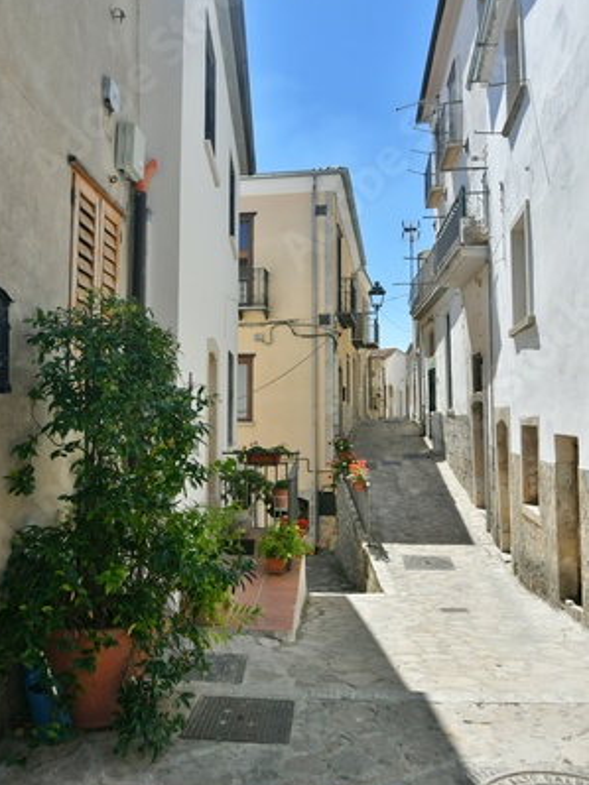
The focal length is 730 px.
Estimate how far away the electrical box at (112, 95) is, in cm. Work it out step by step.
Edges: (111, 77), (110, 114)
Physical span ≈ 27.1 cm
Apparent span = √((111 − 110)² + (114 − 77)²) = 37 px
Distance from the camera = focal length × physical span / apparent span = 730 × 27.1 / 37 = 534.7 cm
